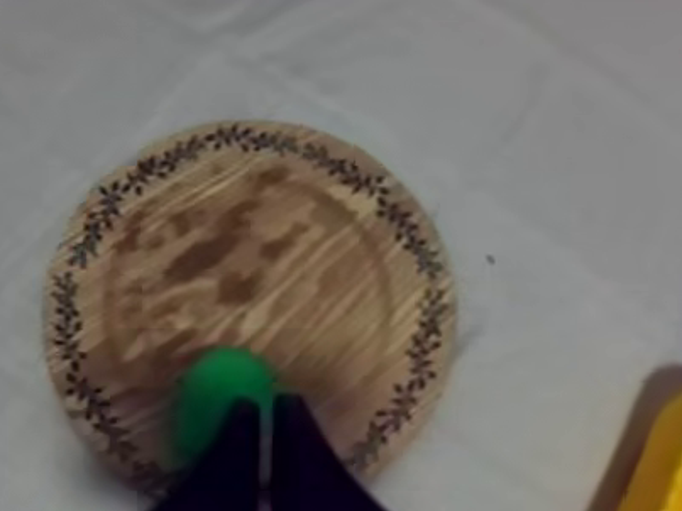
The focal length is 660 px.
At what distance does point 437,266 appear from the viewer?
49.3 centimetres

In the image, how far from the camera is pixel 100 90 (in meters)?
0.530

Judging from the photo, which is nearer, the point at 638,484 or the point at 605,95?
the point at 638,484

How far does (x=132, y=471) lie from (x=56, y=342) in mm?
110

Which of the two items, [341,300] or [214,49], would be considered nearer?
[341,300]

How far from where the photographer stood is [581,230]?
53.3 cm

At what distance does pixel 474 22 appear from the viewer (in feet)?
1.969

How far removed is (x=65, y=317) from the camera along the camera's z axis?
0.452 metres

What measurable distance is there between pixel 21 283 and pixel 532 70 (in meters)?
0.486

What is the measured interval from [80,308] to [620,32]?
584 mm

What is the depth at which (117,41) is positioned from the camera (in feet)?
1.806

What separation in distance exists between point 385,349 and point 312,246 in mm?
95

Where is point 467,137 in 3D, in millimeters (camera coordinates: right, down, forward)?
(109, -100, 552)

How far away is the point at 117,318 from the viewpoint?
1.513 ft

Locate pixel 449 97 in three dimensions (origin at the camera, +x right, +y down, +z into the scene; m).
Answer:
(0.096, -0.139, 0.564)

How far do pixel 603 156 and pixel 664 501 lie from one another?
1.048 ft

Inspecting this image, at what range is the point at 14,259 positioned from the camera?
46.9cm

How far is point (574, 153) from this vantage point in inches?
22.05

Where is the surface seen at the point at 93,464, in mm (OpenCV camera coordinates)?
(-173, 148, 424)

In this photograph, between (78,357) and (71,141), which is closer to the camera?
(78,357)

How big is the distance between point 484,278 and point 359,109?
6.92 inches

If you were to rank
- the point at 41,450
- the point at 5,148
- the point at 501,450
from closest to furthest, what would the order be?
the point at 41,450, the point at 501,450, the point at 5,148

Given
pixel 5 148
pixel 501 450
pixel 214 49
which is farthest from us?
pixel 214 49
